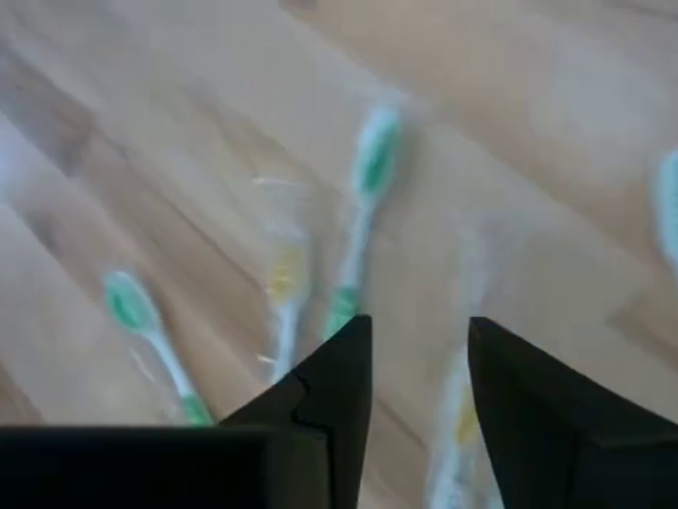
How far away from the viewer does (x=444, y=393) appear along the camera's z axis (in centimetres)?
15.7

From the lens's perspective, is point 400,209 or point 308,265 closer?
point 400,209

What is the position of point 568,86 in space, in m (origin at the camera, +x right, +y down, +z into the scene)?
(0.069, -0.050, 0.131)

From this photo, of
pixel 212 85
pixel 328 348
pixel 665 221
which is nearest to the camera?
pixel 328 348

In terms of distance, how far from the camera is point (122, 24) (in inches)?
8.73

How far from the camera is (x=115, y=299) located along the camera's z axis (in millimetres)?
238

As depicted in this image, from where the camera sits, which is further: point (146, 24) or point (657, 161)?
point (146, 24)

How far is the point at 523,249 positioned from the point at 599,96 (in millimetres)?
50

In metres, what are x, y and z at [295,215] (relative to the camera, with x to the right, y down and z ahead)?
(-0.016, -0.015, 0.182)

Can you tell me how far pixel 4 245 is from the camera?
0.285 metres

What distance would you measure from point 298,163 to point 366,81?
4.0cm

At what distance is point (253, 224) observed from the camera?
193mm

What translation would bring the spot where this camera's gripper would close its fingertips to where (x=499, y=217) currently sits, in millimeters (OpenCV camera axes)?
(32, -31, 36)

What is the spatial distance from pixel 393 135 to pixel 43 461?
142mm

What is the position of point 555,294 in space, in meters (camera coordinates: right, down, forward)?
(0.068, 0.013, 0.137)

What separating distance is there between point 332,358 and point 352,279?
0.092m

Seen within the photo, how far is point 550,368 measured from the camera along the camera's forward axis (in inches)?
2.87

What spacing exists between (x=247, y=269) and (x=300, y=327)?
0.111 ft

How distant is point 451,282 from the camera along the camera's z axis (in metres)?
0.153

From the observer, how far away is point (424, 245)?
157mm

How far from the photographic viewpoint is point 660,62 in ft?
0.390

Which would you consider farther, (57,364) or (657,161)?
(57,364)

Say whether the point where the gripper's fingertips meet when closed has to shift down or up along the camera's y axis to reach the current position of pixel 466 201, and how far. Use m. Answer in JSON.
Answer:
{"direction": "up", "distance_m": 0.036}

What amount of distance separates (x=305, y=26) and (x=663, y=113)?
12.5 centimetres

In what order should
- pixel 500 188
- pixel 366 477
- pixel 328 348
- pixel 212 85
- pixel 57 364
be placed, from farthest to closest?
pixel 57 364 > pixel 212 85 > pixel 366 477 > pixel 500 188 > pixel 328 348

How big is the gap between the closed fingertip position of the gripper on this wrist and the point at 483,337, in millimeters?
22

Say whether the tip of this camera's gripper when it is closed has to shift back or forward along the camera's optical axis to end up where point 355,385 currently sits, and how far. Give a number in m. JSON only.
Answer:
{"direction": "back", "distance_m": 0.032}
